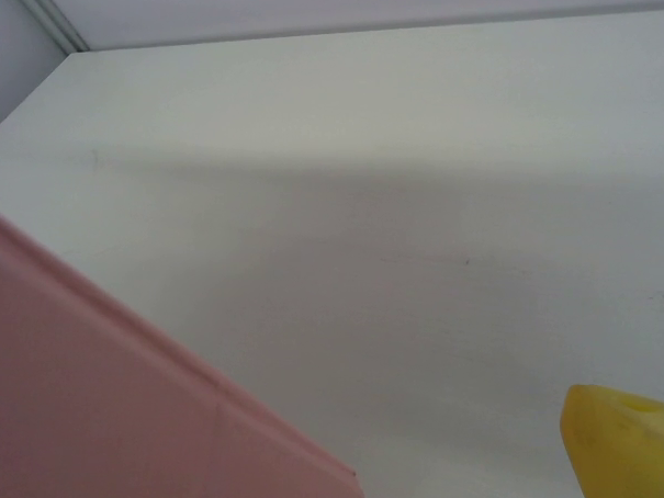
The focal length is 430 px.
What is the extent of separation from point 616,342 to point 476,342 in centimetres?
7.0

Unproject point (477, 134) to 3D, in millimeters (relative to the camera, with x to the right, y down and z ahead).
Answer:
(111, -87, 324)

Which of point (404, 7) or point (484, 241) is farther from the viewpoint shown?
point (404, 7)

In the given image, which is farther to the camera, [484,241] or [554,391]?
[484,241]

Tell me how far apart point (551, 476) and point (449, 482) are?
0.05 metres

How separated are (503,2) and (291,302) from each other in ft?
1.12

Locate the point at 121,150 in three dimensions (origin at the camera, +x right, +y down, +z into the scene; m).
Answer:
(-0.220, -0.103, 0.448)

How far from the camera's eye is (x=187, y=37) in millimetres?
567

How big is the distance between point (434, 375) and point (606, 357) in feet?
0.29

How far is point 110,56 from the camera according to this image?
1.927 ft

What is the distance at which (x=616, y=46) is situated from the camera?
13.18 inches

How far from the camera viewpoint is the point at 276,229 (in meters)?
0.33

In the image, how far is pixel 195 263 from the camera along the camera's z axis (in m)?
0.33

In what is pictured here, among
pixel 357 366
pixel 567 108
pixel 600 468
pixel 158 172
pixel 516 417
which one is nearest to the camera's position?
pixel 600 468

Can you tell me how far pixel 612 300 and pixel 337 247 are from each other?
0.554 ft

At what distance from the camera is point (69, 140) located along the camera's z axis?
0.49 metres

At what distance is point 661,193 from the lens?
25.7 centimetres

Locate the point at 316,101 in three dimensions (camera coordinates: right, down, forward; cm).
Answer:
(-1.4, -13.9, 40.1)

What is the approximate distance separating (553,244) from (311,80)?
27.9 cm

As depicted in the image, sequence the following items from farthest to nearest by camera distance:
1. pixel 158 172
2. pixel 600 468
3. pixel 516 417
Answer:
pixel 158 172, pixel 516 417, pixel 600 468

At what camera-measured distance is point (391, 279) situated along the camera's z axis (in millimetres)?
277

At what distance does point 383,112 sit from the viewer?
0.37 meters

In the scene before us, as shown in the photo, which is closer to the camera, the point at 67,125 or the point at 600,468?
the point at 600,468
